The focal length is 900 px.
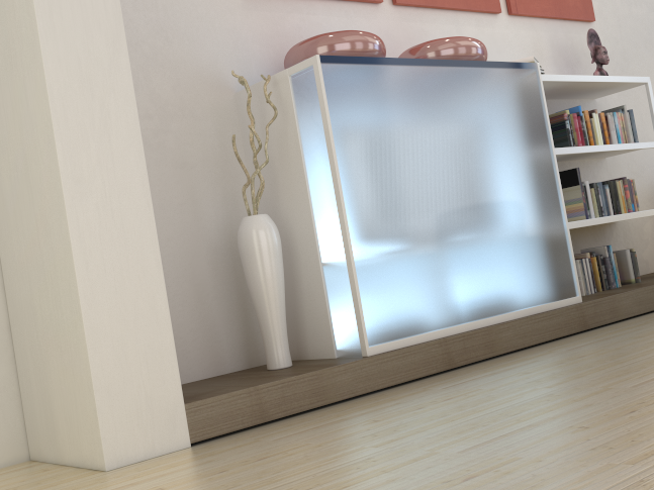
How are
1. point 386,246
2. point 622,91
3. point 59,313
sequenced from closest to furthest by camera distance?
point 59,313 → point 386,246 → point 622,91

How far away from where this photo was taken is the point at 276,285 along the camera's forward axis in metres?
4.14

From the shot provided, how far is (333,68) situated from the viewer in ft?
13.6

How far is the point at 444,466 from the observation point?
2.42m

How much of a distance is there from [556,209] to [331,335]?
166 centimetres

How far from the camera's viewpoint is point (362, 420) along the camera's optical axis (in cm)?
335

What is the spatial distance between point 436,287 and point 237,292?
984 millimetres

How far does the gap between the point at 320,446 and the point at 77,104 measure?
1.52 m

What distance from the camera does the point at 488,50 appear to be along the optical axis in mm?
5977

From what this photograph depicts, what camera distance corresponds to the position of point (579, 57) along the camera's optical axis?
664cm

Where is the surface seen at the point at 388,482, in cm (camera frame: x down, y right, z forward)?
(62, 16, 234)

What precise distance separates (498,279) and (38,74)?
2550 millimetres

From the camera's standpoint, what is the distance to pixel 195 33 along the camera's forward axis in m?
4.51

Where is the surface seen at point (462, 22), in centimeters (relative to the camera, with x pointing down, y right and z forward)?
(-145, 88, 584)

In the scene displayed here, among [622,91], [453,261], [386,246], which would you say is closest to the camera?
[386,246]

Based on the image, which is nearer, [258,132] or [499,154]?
[258,132]

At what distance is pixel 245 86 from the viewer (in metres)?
4.26

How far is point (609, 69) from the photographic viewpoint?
22.5 ft

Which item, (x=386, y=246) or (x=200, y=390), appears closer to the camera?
(x=200, y=390)

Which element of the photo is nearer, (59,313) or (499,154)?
(59,313)

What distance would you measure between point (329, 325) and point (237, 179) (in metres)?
0.91

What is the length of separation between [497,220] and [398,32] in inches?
56.6

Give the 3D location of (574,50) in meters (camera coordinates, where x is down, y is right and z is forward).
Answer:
(-1.44, 1.82, 6.61)
